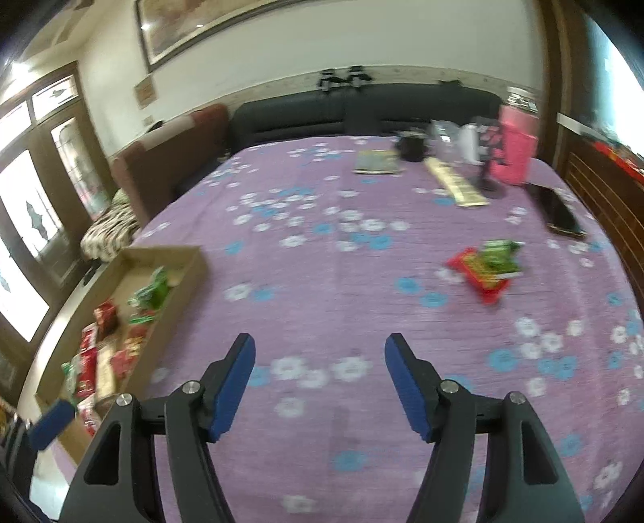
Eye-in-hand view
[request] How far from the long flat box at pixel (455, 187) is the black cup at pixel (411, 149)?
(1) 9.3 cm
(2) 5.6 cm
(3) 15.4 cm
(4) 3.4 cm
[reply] (3) 15.4 cm
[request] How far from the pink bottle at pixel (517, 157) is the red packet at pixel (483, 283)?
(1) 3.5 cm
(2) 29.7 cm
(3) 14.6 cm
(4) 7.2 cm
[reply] (2) 29.7 cm
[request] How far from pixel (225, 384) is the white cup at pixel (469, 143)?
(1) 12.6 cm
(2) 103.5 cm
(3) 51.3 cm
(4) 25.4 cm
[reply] (3) 51.3 cm
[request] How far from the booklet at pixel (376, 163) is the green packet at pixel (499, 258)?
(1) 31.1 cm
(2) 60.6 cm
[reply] (1) 31.1 cm
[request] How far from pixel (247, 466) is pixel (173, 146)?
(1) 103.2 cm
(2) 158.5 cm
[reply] (2) 158.5 cm
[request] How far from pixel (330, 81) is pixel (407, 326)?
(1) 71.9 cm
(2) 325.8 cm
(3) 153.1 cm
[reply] (3) 153.1 cm
